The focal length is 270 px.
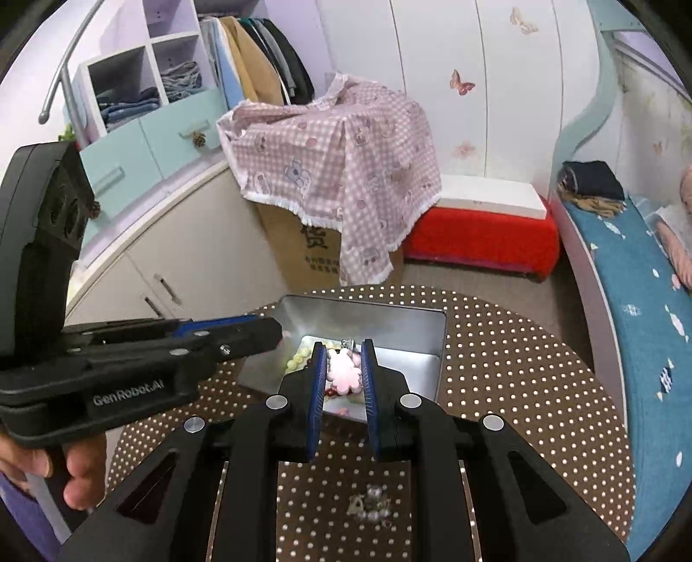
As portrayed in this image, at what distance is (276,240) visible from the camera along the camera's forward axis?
40.52 inches

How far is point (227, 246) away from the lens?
2.819 ft

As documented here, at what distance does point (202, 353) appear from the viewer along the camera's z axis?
0.092m

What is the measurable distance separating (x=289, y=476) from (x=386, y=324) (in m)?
0.154

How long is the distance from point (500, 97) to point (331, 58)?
33.16 inches

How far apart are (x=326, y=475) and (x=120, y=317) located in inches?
26.40

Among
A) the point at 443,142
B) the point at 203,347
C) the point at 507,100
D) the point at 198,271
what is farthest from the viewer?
the point at 443,142

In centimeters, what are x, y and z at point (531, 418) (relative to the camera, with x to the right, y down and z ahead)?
(16.2, 11.1, 16.5)

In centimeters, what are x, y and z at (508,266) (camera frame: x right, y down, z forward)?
(79.6, -10.3, 109.1)

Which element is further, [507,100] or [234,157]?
[507,100]

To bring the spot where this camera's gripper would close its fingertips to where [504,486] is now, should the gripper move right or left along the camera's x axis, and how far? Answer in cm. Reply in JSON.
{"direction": "right", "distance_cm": 3.7}

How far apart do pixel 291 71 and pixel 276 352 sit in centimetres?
126.5

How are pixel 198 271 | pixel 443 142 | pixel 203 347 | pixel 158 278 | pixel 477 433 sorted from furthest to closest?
1. pixel 443 142
2. pixel 198 271
3. pixel 158 278
4. pixel 203 347
5. pixel 477 433

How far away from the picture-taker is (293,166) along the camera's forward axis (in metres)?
0.714

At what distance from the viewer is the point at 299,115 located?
84.7 cm

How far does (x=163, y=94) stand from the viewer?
0.551 metres

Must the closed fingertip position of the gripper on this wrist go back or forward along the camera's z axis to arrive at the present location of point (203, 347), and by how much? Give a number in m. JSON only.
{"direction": "back", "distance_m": 0.032}

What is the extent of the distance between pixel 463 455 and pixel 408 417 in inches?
0.85

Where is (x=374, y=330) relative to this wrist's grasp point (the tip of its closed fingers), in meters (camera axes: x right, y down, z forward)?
(0.028, 0.001, 0.103)

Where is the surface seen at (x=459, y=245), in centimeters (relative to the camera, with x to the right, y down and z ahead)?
(54.0, -19.7, 113.4)

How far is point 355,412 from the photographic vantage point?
21.0 centimetres

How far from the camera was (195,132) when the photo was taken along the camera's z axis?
712 mm

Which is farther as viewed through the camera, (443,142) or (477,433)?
(443,142)

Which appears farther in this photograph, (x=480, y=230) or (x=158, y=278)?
(x=480, y=230)

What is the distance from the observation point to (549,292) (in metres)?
1.024

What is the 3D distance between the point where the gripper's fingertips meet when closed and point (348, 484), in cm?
12.2

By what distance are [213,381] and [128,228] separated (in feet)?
2.155
